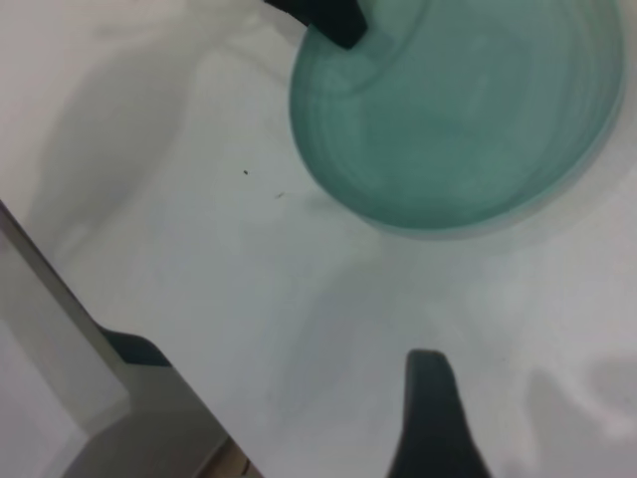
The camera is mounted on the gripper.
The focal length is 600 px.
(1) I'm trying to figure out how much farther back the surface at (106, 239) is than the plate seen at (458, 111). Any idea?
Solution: 95 millimeters
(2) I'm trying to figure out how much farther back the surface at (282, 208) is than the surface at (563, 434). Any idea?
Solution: 97 millimeters
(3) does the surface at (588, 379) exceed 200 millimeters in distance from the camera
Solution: Yes
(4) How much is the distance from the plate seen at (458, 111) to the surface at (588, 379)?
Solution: 167 millimeters
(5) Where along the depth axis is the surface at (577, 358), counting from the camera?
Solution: 313 millimeters
